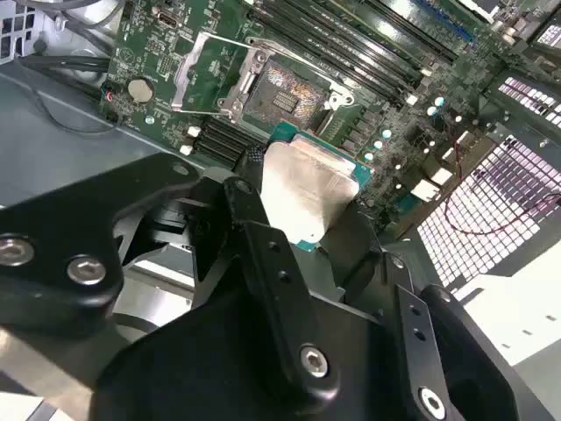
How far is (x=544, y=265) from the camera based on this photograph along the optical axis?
0.21 m

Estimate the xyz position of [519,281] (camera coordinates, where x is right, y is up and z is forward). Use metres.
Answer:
(0.152, -0.046, 0.218)

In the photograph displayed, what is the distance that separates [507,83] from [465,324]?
249 mm

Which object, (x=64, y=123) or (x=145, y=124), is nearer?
(x=64, y=123)

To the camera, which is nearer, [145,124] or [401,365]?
[401,365]

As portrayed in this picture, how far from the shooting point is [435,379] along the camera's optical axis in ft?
0.24

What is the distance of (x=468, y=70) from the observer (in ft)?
0.93

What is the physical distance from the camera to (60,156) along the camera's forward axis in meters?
0.25

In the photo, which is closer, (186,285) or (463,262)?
(186,285)

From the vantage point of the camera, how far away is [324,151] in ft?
0.46

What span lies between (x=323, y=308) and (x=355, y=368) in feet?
0.05

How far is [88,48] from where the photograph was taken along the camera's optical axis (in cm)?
29.5

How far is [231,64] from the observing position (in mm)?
284

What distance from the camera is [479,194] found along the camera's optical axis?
27.8 centimetres

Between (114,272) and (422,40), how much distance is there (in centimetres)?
28.3

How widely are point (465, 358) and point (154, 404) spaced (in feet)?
0.27

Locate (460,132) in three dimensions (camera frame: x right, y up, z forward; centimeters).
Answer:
(15.9, 6.7, 30.2)

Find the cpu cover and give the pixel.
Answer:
(185,74)
